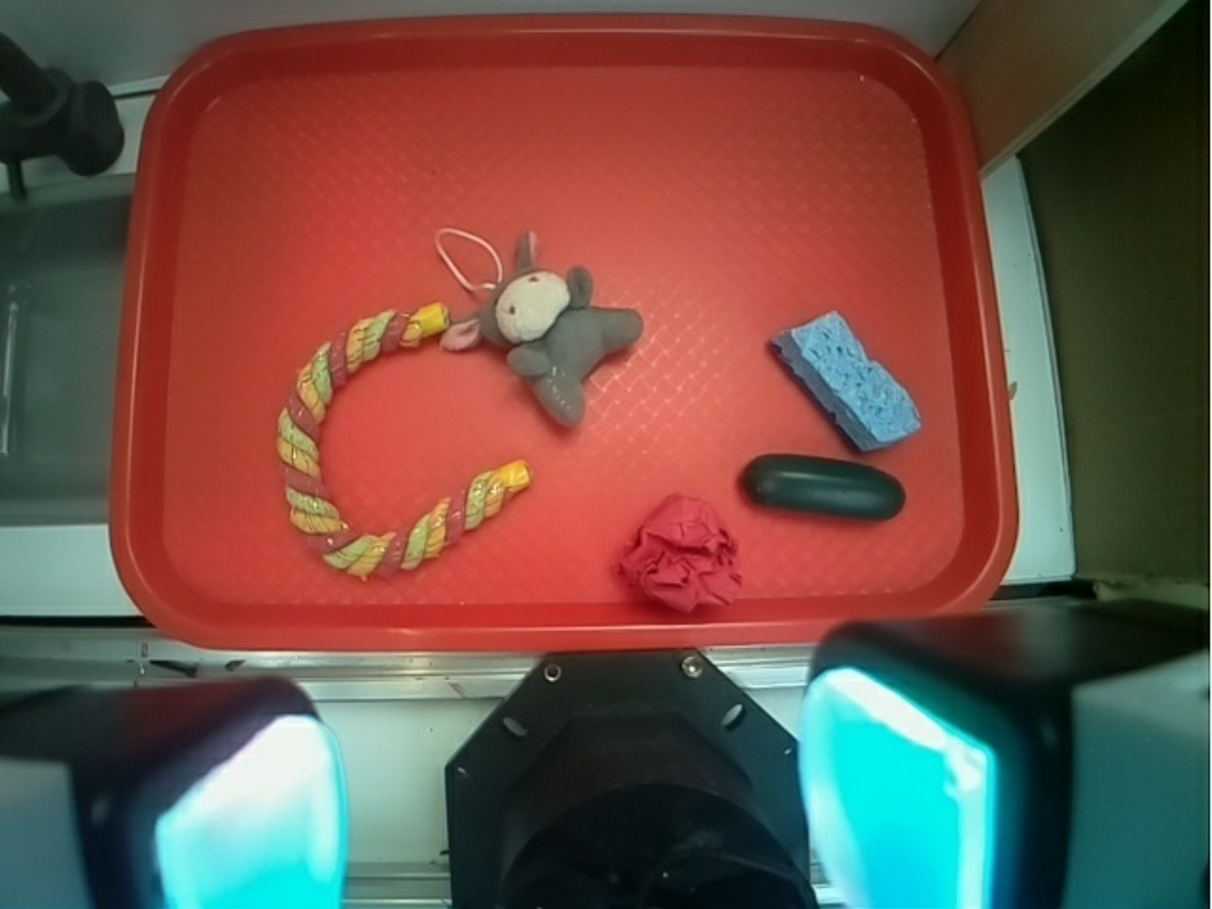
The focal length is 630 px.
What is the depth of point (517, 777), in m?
0.257
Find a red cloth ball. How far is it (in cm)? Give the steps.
Position in the image: (682, 557)
Edge pixels: (646, 521), (727, 602)
Apparent size = sqrt((727 - 646)^2 + (602 - 521)^2) = 115 px
Physical size: about 4.7 cm
Distance from the camera = focal length * physical size / apparent size = 630 * 4.7 / 115 = 25.7 cm
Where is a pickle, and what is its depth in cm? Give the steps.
Position in the image: (820, 487)
Edge pixels: (741, 476), (904, 497)
Apparent size = sqrt((904 - 741)^2 + (497 - 476)^2) = 164 px
Physical size: about 7.6 cm
Distance from the camera = focal length * physical size / apparent size = 630 * 7.6 / 164 = 29.2 cm
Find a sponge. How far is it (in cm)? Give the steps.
Position in the image: (849, 377)
Edge pixels: (801, 326), (899, 441)
Apparent size = sqrt((899 - 801)^2 + (441 - 326)^2) = 151 px
Physical size: about 7.0 cm
Distance from the camera = focal length * physical size / apparent size = 630 * 7.0 / 151 = 29.2 cm
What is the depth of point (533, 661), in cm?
28.1
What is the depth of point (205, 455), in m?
0.286
